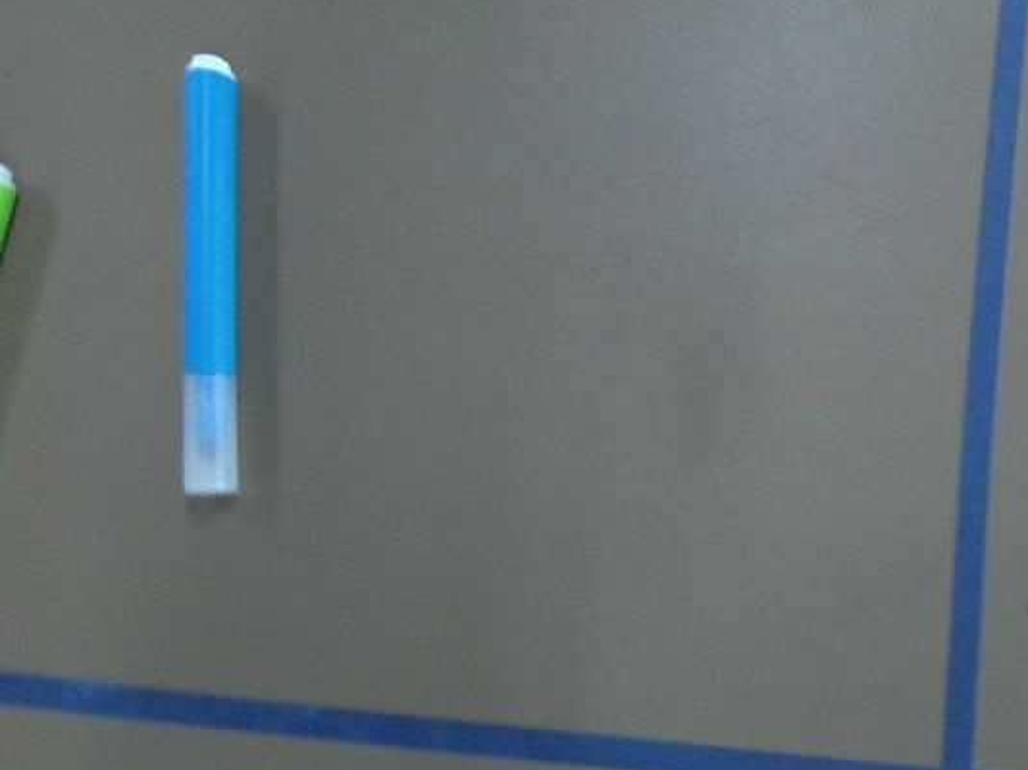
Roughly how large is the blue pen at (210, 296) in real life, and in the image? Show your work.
True size ≈ 13.0 cm
Edge pixels: (210, 56), (210, 493)
Apparent size = 493 - 56 = 437 px
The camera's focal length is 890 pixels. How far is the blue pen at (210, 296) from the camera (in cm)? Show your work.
Depth = focal length × true size / apparent size = 890 × 13.0 / 437 = 26.5 cm
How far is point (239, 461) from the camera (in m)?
0.254
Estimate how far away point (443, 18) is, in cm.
26.9
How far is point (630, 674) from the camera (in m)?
0.248
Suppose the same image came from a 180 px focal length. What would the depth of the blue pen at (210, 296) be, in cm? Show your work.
Depth = focal length × true size / apparent size = 180 × 13.0 / 437 = 5.4 cm
